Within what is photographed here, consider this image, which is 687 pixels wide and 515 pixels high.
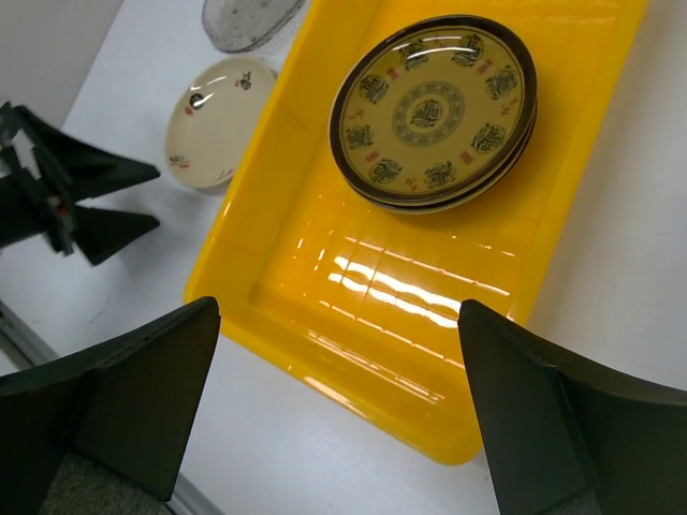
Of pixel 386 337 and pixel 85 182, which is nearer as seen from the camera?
pixel 386 337

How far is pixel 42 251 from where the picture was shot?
55.8cm

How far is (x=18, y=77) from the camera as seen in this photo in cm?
56.1

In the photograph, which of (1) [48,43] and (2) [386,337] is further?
(1) [48,43]

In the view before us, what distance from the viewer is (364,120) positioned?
331 mm

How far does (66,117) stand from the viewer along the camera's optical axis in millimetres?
618

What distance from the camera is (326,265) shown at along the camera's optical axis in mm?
353

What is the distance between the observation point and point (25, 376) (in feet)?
0.261

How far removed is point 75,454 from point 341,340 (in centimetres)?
26.1

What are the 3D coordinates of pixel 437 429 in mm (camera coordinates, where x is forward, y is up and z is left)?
(240, -100, -48)

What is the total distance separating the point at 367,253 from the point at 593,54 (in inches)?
8.58

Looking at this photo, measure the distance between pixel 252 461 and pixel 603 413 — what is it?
33.3 cm

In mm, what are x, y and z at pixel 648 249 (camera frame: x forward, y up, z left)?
(256, 3, -181)

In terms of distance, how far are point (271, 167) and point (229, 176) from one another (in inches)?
3.26

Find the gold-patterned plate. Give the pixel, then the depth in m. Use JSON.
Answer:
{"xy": [435, 107], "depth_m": 0.307}

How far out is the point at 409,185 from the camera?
0.976 feet

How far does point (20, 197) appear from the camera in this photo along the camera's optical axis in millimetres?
354

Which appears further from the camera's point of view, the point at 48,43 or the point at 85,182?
the point at 48,43
